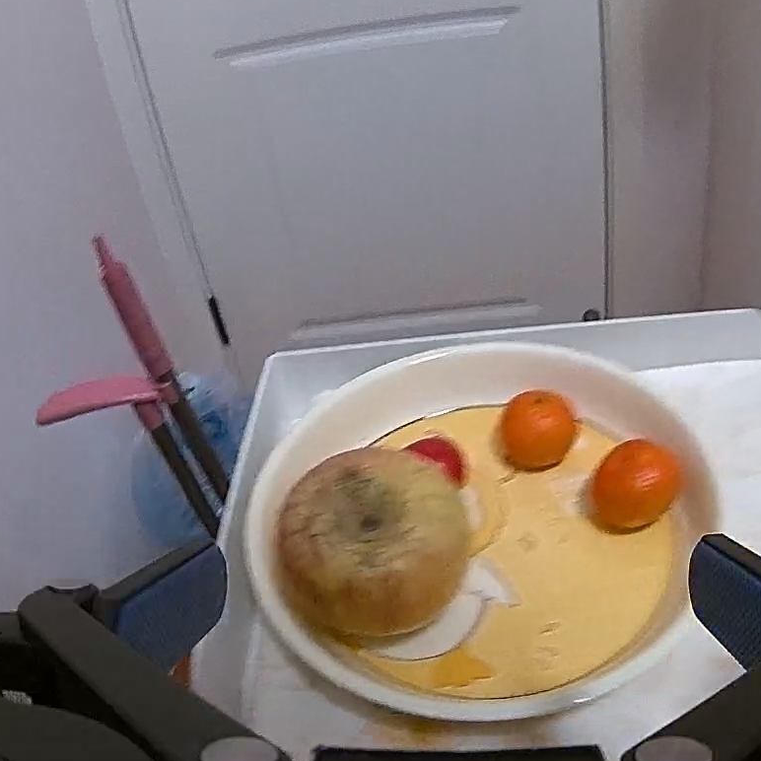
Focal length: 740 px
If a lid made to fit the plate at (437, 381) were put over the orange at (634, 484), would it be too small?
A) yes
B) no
B

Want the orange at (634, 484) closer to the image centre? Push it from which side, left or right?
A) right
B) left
A

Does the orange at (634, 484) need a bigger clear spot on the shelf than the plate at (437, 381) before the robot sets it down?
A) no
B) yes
A

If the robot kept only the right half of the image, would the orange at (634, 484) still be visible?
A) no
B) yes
B

